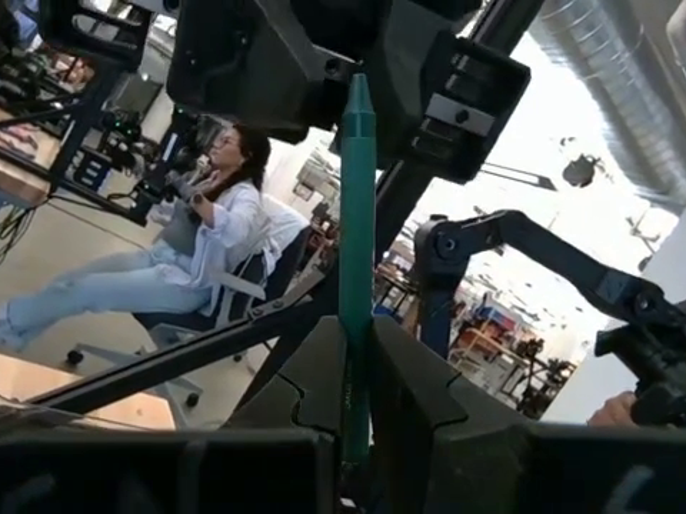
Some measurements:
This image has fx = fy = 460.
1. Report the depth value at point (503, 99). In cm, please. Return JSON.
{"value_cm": 20.4}
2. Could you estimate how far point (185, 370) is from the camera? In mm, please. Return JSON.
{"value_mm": 382}
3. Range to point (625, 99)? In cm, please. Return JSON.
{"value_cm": 304.8}
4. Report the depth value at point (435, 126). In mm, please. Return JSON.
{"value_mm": 204}
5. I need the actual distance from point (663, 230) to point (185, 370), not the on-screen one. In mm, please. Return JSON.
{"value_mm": 4160}
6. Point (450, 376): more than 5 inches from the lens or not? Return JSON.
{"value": false}
